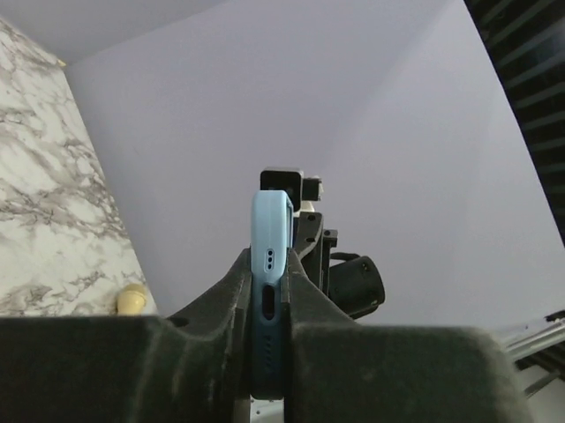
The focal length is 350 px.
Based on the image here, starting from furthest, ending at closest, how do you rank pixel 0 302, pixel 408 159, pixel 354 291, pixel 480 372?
pixel 408 159 > pixel 0 302 > pixel 354 291 > pixel 480 372

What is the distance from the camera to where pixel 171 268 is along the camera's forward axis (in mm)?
818

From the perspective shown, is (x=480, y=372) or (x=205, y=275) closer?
(x=480, y=372)

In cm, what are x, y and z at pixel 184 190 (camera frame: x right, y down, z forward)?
(-23.9, -5.9, 82.0)

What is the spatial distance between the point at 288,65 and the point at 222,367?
0.848 meters

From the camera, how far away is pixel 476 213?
80.7 cm

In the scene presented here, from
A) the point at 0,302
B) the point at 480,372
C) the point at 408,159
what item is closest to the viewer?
the point at 480,372

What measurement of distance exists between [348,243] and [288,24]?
0.544 metres

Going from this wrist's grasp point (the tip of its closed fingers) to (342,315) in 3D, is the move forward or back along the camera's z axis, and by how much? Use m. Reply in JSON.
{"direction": "back", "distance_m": 0.067}

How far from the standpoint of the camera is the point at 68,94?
758 mm

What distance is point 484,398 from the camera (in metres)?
0.029

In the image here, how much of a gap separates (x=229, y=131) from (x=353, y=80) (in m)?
0.318

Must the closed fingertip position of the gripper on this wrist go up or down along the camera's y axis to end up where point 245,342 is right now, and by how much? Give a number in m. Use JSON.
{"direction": "down", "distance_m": 0.019}

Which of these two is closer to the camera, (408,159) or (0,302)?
(0,302)

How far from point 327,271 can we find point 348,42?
69.6 centimetres

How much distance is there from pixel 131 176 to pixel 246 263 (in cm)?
78.3

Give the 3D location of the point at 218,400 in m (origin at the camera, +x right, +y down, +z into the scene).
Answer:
(-0.013, 0.036, 0.067)

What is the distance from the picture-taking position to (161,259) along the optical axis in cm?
81.7

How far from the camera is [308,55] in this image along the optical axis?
82.0 cm

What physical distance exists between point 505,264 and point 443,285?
0.507ft

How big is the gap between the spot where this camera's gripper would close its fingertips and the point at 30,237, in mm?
475

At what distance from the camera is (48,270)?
0.483 metres

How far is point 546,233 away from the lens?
0.809 meters

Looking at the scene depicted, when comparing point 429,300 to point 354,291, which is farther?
point 429,300

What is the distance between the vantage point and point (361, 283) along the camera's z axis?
0.354 m

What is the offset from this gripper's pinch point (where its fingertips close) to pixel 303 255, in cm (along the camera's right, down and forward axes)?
(2.0, 1.1, 10.9)

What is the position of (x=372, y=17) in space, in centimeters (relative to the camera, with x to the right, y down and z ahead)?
(20.9, -47.2, 81.4)
